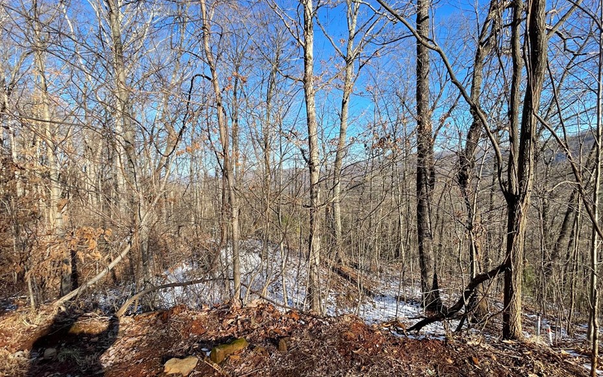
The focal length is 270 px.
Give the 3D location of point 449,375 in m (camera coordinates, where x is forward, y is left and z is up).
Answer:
(2.27, -1.24, -1.57)

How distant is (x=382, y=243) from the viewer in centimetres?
1013

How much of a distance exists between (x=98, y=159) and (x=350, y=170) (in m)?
4.42

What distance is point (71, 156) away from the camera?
4294 millimetres

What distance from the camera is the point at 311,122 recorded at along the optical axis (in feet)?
16.6

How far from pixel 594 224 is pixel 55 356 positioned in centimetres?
559

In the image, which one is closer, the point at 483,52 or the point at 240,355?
the point at 240,355

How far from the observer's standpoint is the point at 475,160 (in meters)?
4.98

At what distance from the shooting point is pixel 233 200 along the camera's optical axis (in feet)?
14.8

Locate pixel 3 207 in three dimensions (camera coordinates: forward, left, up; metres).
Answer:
(4.74, 5.03, -0.33)

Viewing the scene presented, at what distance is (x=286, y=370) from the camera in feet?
7.94

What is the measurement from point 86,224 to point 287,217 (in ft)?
12.6

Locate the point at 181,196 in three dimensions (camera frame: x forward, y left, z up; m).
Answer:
(6.11, 2.63, -0.19)

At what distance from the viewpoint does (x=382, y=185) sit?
6.75 m

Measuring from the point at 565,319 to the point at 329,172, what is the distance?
5.97 meters

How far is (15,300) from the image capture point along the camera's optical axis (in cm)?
528

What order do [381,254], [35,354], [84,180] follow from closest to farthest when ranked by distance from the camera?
[35,354] → [84,180] → [381,254]

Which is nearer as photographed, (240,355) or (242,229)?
(240,355)

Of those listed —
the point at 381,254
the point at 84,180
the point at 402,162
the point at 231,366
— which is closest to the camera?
the point at 231,366

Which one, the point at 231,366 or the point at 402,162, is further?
the point at 402,162

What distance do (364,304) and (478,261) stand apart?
2.83 m

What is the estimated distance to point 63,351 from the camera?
10.2ft

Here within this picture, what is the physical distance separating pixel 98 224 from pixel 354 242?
18.3 ft
